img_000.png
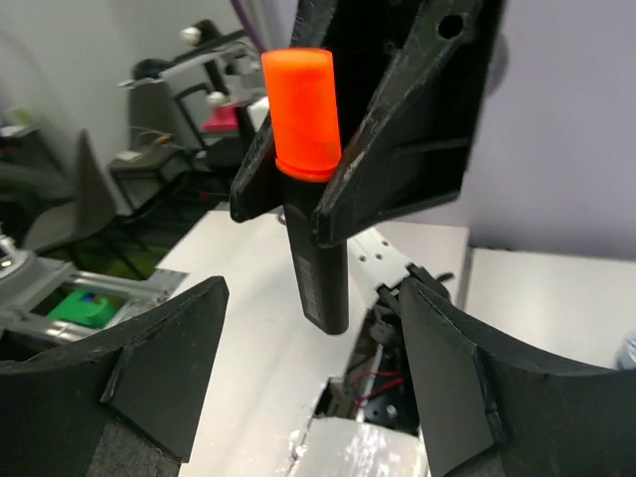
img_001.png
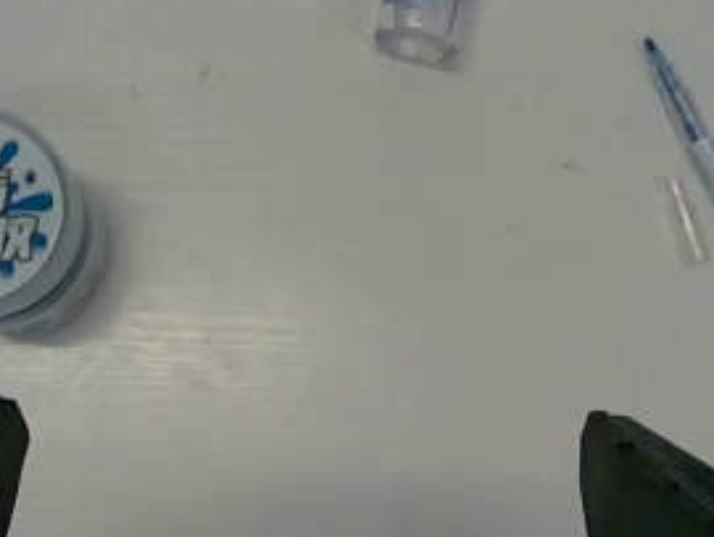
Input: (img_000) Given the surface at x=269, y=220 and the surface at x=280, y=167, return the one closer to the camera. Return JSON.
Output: {"value": "surface at x=280, y=167"}
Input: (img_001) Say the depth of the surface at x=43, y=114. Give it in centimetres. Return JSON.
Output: {"value_cm": 38.5}
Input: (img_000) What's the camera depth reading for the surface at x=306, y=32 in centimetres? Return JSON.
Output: {"value_cm": 14.9}
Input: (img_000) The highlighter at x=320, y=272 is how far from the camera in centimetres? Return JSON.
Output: {"value_cm": 14.4}
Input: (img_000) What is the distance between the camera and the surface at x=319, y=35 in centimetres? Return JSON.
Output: {"value_cm": 14.5}
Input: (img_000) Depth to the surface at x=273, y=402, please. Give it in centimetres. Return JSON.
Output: {"value_cm": 52.4}
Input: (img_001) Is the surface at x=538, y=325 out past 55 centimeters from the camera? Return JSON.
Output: {"value": false}
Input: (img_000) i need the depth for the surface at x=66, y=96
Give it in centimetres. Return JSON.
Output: {"value_cm": 217.1}
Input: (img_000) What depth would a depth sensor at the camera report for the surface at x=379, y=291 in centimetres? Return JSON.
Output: {"value_cm": 43.8}
